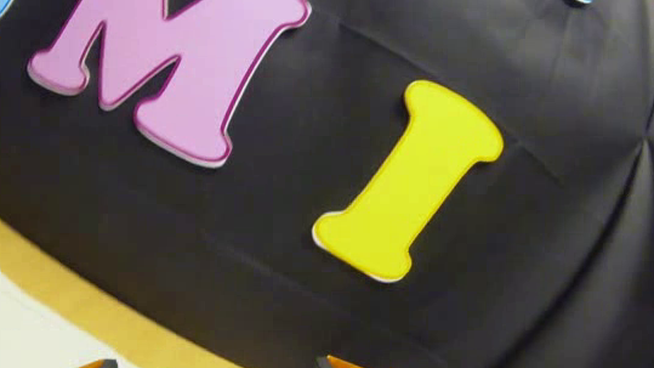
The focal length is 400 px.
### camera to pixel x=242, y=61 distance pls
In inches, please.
18.4

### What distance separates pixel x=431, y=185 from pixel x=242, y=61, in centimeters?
31.2

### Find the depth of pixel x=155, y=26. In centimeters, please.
44.2

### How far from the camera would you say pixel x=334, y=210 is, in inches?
20.4

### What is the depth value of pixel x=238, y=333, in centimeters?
57.0

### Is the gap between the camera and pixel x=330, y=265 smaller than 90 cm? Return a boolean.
True

